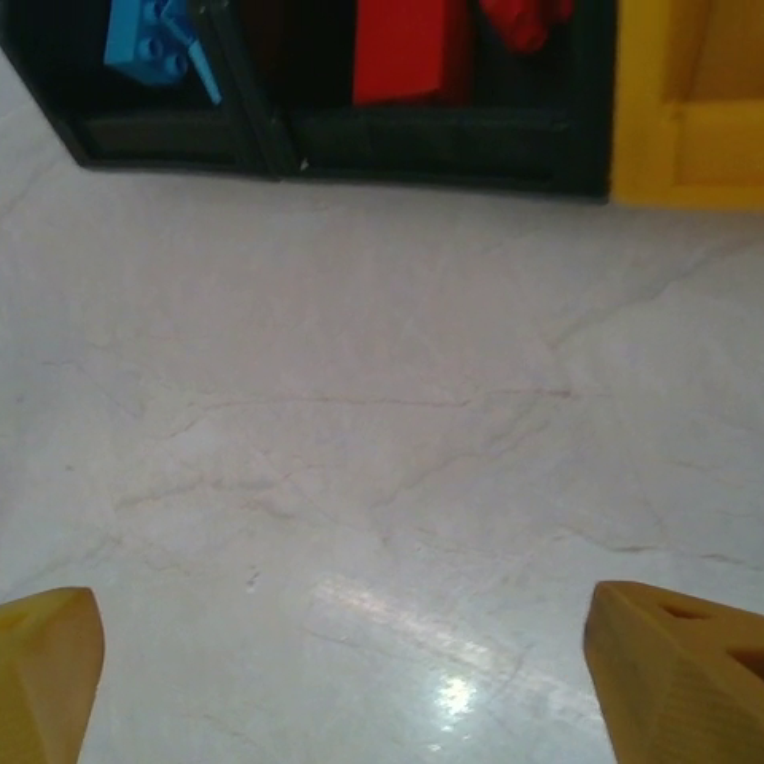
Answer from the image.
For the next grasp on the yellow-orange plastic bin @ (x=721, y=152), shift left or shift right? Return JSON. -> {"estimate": "right"}
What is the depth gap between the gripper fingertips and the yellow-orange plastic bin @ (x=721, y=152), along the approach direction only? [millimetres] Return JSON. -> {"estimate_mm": 95}
